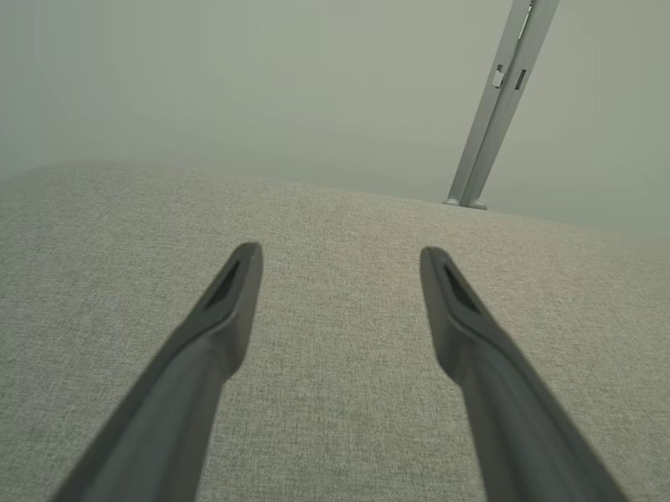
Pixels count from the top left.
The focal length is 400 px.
ok so pixel (553, 244) and pixel (409, 406), which one is further away from the camera in this shot
1. pixel (553, 244)
2. pixel (409, 406)
1.
Which object has the greater depth, pixel (607, 133) or pixel (62, 32)?
1. pixel (62, 32)
2. pixel (607, 133)
2.
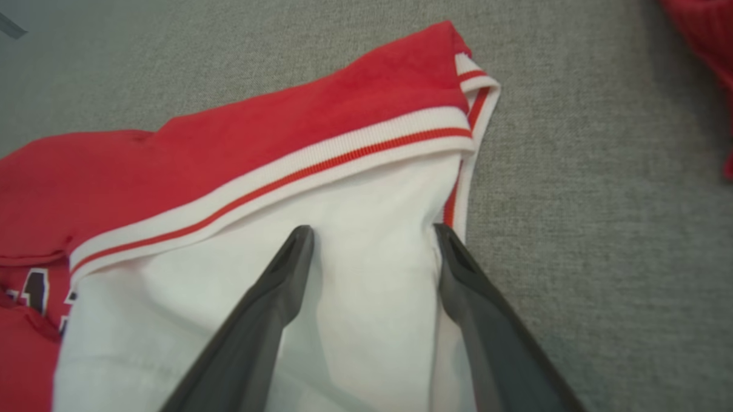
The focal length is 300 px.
ok so pixel (679, 179) and pixel (87, 246), which one is further away from the camera in this shot
1. pixel (87, 246)
2. pixel (679, 179)
1.
Which object has the greater depth, pixel (582, 337) or pixel (357, 38)?
1. pixel (582, 337)
2. pixel (357, 38)
2.
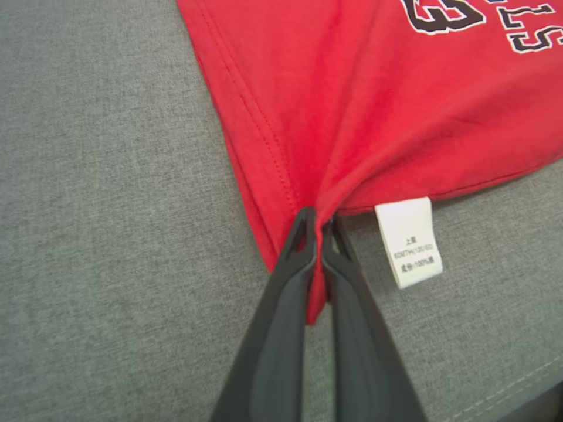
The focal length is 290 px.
ok so pixel (496, 246) and pixel (109, 395), which one is further away from the camera in this shot
1. pixel (496, 246)
2. pixel (109, 395)
1.
Which object has the greater depth, pixel (22, 393) or pixel (264, 88)?
1. pixel (264, 88)
2. pixel (22, 393)
1.
